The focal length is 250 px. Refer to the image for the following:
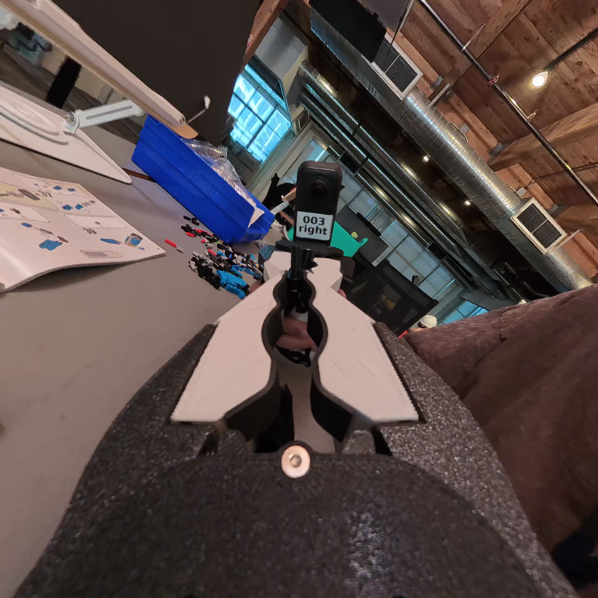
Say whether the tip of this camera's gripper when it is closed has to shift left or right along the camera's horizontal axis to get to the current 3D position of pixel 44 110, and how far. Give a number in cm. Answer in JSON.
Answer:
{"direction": "left", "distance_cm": 39.2}

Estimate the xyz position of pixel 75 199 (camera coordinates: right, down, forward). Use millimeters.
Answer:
(-249, -111, 280)

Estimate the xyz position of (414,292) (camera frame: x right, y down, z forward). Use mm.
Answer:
(684, -36, 1491)

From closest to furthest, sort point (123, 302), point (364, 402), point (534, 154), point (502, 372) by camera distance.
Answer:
point (364, 402)
point (123, 302)
point (502, 372)
point (534, 154)

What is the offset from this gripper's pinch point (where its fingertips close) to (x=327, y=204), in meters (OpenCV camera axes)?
(0.029, -0.085, 0.110)

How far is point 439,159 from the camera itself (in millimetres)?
3369

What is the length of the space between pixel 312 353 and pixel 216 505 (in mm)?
244

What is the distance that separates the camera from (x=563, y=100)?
2.564 metres

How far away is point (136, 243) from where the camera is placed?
300 millimetres

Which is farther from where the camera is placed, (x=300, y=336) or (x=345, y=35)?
(x=345, y=35)

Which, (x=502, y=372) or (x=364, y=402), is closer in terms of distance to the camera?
(x=364, y=402)

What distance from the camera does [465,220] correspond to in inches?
192.34

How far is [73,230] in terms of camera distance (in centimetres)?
22.9

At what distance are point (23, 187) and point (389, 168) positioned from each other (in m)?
5.763

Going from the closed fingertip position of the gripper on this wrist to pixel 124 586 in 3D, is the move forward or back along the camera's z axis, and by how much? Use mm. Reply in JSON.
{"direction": "back", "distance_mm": 115}

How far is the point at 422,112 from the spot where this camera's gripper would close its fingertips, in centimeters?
392.7

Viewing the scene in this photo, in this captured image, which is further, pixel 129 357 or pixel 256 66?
pixel 256 66

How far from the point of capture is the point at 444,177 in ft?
14.469

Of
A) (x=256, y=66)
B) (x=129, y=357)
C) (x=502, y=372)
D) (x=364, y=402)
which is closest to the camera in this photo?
(x=364, y=402)

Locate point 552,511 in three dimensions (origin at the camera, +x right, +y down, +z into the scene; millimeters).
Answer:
(221, 186, 219)

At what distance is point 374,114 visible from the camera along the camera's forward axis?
4573mm

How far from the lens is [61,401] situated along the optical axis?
0.443 ft

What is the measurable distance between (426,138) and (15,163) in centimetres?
404.5

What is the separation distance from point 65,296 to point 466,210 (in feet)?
19.143

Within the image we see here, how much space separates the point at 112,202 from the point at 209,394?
0.384 m

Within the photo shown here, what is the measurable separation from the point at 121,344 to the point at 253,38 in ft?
16.249

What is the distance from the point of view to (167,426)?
6.2 centimetres
